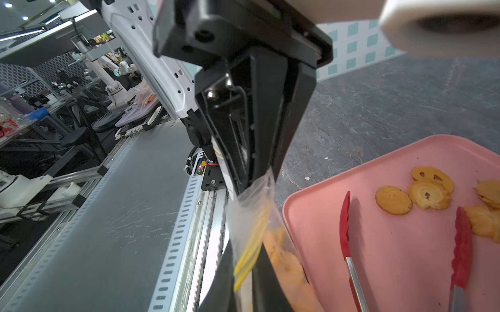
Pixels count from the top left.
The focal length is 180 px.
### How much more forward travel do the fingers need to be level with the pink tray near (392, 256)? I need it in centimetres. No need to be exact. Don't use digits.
eight centimetres

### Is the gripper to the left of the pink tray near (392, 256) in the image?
yes

